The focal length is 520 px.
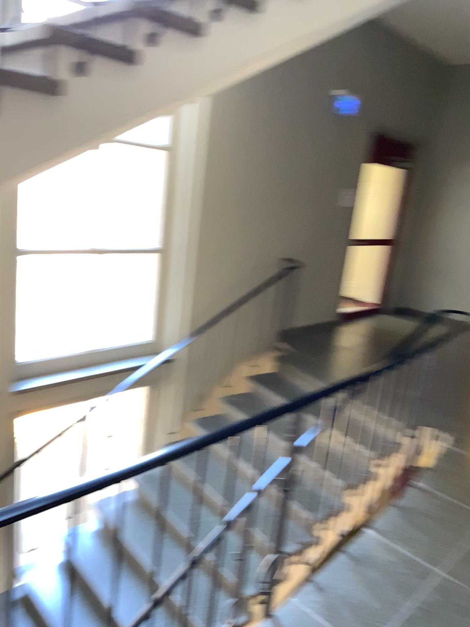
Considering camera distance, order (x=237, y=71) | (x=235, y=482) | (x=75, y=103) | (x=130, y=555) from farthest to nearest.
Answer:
(x=235, y=482)
(x=130, y=555)
(x=237, y=71)
(x=75, y=103)

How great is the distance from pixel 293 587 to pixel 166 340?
302 centimetres

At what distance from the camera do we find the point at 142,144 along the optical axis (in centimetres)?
422

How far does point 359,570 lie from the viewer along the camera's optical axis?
2352 millimetres

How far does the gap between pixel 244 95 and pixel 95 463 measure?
3.50 meters

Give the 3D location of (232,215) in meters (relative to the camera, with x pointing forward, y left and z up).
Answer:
(4.80, 0.01, 0.84)

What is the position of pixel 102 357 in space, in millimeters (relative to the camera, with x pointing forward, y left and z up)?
(4441, 1119, -434)

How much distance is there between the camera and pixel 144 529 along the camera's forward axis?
4027 millimetres

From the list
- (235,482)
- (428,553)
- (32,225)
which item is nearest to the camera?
(428,553)

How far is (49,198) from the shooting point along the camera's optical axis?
12.2 ft

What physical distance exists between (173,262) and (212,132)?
1.18m

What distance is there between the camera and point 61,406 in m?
4.13

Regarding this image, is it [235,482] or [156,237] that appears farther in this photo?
[156,237]

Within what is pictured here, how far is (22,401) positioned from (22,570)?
4.86 feet

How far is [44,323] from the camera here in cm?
386

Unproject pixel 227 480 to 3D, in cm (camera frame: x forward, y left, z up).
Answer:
(426, 5, -142)

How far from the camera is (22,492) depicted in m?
4.12

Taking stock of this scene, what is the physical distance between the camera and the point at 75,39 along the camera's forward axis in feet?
5.81

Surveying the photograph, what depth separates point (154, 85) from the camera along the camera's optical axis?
1.92 metres

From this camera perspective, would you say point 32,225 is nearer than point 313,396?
Yes

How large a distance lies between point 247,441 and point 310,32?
3.25 metres

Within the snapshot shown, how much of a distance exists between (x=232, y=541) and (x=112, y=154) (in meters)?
2.94

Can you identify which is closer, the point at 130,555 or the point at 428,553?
the point at 428,553
